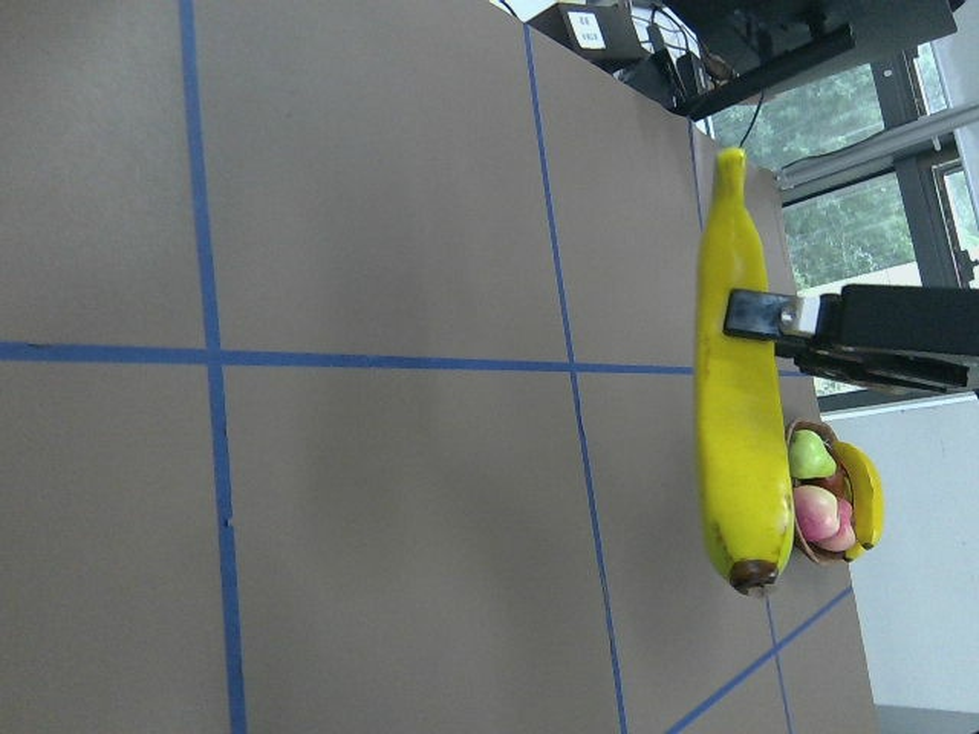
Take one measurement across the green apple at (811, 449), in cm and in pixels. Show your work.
Real size ≈ 6.5 cm
Edge pixels: (810, 432), (813, 478)
Size in pixels = √((813 - 810)² + (478 - 432)²) = 46 px
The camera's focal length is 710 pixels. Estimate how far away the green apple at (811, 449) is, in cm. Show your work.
Depth = focal length × real size / size in pixels = 710 × 6.5 / 46 = 100.3 cm
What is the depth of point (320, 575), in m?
0.464
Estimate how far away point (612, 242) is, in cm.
83.0
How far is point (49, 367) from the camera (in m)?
0.362
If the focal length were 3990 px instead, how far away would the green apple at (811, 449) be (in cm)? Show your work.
Depth = focal length × real size / size in pixels = 3990 × 6.5 / 46 = 563.8 cm
